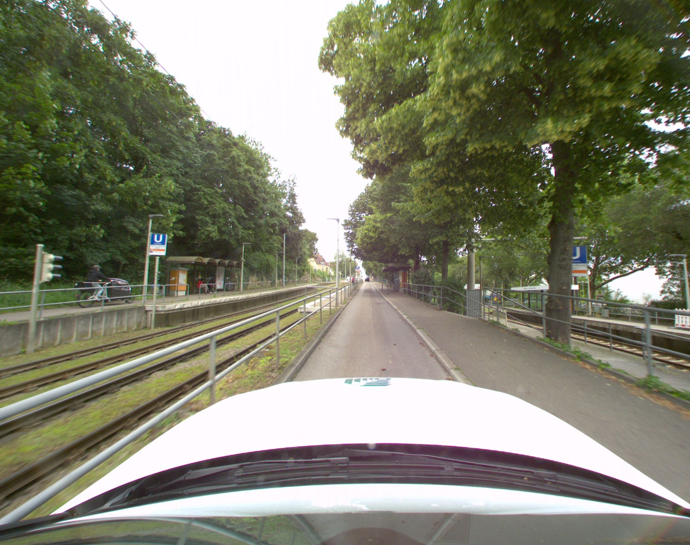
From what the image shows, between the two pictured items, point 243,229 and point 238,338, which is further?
point 243,229

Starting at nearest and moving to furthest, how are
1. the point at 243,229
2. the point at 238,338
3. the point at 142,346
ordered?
the point at 142,346 < the point at 238,338 < the point at 243,229

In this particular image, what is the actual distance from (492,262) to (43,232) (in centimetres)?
6915

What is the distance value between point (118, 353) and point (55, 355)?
4.97 ft

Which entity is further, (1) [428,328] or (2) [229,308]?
(2) [229,308]

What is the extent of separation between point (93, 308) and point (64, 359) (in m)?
5.09

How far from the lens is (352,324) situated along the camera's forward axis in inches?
343

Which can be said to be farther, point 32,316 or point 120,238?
point 120,238

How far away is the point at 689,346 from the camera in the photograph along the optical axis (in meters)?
12.9

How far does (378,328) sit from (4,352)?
10295mm

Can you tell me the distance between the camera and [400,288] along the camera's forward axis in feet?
88.9

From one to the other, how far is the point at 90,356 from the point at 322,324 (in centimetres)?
664

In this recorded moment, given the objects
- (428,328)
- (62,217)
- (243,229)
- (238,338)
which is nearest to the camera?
(428,328)

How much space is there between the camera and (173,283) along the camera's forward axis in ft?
67.0

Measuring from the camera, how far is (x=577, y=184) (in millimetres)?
5551

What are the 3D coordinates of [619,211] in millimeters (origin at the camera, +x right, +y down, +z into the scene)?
(24316, -5328, 23686)

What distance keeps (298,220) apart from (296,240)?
11.0 feet

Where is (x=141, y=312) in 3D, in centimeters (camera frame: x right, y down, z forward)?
(-887, 173, 1328)

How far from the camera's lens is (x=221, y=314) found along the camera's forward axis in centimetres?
1987

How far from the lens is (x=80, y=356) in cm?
882

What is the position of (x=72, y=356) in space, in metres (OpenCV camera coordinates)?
(-7.67, 2.35, 8.70)

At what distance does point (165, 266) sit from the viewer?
2376 centimetres

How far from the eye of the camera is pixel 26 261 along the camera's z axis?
1352 cm
